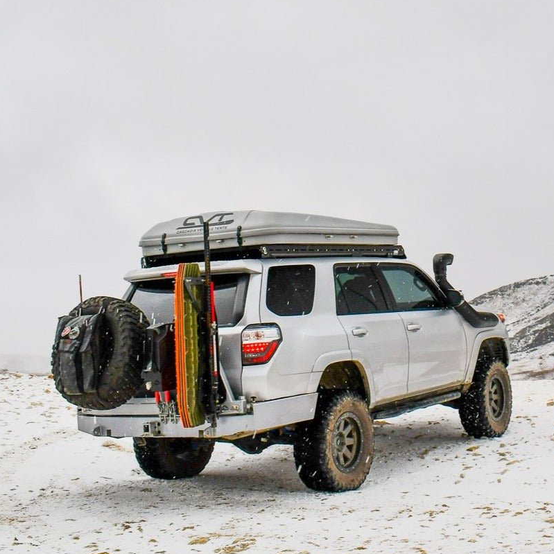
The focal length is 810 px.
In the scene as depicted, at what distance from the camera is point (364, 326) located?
23.9ft

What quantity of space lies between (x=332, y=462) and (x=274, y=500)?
608 mm

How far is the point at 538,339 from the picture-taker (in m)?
19.7

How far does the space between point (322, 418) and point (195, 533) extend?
150cm

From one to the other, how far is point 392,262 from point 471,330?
148cm

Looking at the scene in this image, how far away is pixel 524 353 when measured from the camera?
62.4ft

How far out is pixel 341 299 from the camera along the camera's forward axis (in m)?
7.26

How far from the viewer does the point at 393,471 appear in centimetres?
785

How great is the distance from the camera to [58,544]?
5781 millimetres

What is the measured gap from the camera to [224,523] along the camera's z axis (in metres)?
6.11

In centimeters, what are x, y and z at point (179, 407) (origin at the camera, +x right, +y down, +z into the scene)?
(-74, 99, 617)

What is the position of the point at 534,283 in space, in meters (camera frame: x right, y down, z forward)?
(8.34, 0.20, 26.17)

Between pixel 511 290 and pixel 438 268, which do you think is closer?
pixel 438 268

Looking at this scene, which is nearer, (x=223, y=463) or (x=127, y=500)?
(x=127, y=500)

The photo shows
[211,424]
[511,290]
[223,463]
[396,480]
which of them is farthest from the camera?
[511,290]

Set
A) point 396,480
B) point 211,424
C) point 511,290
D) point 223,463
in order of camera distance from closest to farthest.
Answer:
point 211,424
point 396,480
point 223,463
point 511,290

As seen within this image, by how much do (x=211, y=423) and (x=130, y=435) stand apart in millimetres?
868

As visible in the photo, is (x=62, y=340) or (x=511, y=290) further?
(x=511, y=290)

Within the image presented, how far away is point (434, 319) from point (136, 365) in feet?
11.0

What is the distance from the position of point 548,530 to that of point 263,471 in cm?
364

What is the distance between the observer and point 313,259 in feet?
23.2

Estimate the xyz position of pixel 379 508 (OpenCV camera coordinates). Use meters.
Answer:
(0.81, 1.83, 6.39)

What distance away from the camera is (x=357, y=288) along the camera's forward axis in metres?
7.53
